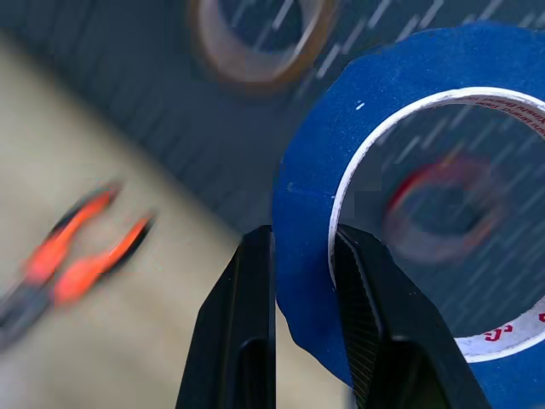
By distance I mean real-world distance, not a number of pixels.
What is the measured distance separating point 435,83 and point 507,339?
0.267ft

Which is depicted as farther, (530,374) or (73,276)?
(73,276)

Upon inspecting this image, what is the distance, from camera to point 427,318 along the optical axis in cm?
6.2

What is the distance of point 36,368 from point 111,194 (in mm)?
134

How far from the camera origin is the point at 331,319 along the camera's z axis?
0.305 feet

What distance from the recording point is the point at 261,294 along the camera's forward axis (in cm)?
6.6

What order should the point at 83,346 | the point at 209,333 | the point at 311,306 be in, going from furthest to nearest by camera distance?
the point at 83,346 > the point at 311,306 > the point at 209,333

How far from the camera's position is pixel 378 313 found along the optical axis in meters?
0.062

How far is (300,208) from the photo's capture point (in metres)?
0.094

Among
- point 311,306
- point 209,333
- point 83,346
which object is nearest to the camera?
point 209,333

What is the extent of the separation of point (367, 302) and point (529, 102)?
79 millimetres

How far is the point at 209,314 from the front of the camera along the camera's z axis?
66 mm

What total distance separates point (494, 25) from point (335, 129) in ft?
0.177

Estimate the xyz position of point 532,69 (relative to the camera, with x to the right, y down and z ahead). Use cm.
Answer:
(7.5, -3.8, 9.4)

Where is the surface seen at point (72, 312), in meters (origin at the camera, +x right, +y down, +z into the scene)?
(-0.140, 0.078, 0.238)

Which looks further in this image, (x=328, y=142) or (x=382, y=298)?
(x=328, y=142)

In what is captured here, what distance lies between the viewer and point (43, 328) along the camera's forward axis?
22.3cm

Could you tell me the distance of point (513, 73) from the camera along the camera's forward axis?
95mm

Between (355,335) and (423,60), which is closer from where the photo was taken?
(355,335)

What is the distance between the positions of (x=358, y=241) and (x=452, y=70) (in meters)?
0.057

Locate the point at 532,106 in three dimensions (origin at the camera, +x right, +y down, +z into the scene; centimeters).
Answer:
(7.7, -2.8, 9.6)

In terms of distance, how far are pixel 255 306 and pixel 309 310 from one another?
3.5cm

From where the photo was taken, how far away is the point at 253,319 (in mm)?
61
